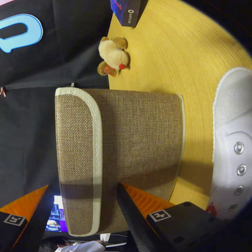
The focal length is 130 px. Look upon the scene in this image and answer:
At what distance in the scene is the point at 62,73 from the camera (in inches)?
35.80

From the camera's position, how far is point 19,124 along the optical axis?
0.876 meters

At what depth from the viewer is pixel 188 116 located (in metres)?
0.183

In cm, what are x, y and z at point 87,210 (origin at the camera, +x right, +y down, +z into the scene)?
(-4.0, 12.3, 12.9)

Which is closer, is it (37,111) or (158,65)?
(158,65)

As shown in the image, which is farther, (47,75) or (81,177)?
(47,75)

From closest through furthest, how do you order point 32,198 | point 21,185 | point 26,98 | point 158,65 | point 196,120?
point 32,198 → point 196,120 → point 158,65 → point 21,185 → point 26,98

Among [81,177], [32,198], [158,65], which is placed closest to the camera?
[32,198]

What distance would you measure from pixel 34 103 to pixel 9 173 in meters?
0.802

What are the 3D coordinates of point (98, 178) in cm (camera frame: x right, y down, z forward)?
(-2.7, 6.6, 13.2)

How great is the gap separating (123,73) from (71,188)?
0.430 m

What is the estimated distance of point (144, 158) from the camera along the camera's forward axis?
16.1 centimetres

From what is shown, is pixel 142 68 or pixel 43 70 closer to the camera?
pixel 142 68

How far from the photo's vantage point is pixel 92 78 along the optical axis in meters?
0.991

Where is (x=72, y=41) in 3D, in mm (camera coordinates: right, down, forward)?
(-264, -593, 585)

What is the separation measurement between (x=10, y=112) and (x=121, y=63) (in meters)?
1.186

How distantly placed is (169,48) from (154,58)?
0.199ft

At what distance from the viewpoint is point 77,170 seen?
0.125 metres

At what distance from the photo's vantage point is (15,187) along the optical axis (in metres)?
0.742

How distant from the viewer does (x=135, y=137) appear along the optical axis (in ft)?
0.505

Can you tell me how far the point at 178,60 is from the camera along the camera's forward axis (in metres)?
0.175

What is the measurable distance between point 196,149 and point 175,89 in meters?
0.111

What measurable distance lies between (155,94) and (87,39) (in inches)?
28.82
